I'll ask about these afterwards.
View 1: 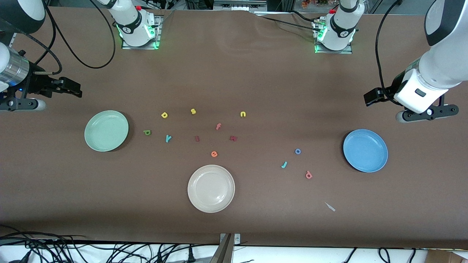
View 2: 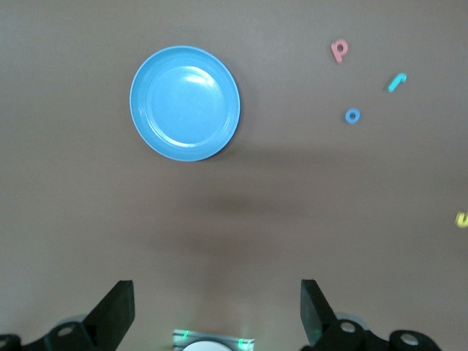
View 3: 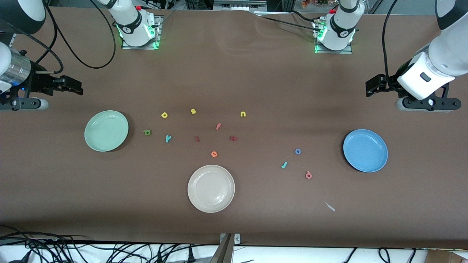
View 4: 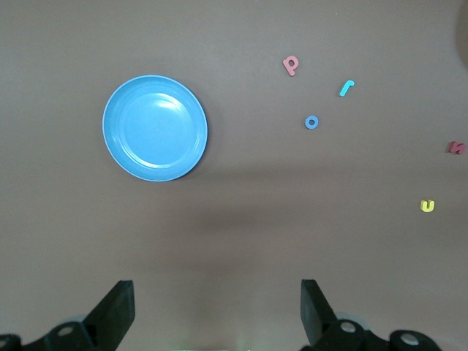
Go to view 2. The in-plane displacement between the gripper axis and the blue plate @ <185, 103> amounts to 8.3 cm left and 16.8 cm up.
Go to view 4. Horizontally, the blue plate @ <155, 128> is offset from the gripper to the left.
